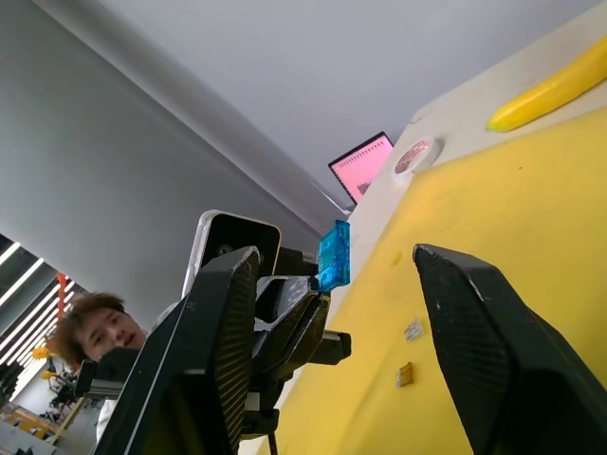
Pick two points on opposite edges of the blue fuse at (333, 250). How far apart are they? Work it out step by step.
Real size ≈ 1.7 cm
Edge pixels: (333, 228), (333, 288)
Apparent size = 288 − 228 = 60 px
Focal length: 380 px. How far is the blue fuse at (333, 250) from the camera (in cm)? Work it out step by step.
Distance = focal length × real size ÷ apparent size = 380 × 1.7 ÷ 60 = 10.8 cm
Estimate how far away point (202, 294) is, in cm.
7.0
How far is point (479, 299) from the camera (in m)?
0.07
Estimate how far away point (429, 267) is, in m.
0.10
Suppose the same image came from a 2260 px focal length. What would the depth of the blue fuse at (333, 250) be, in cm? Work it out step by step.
Distance = focal length × real size ÷ apparent size = 2260 × 1.7 ÷ 60 = 64.0 cm
